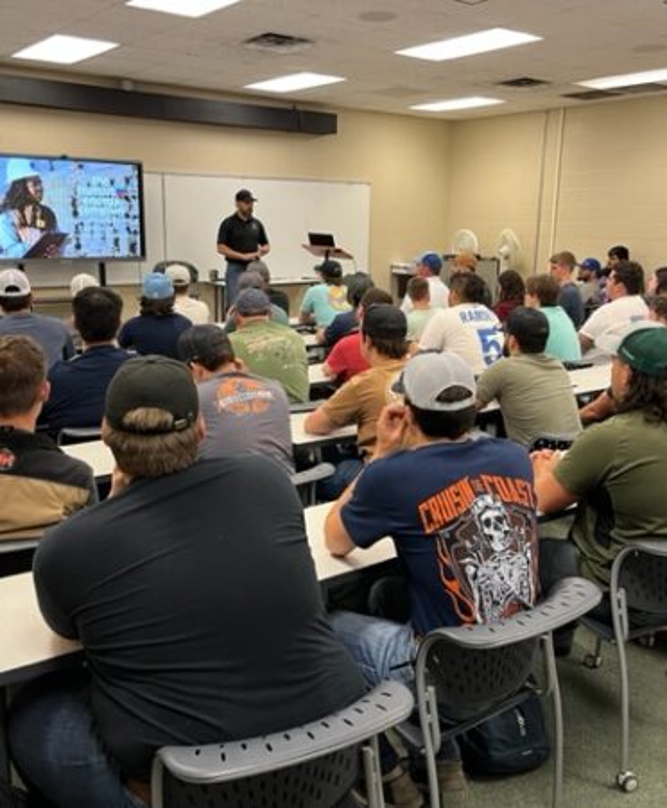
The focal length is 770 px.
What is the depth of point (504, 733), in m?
2.152
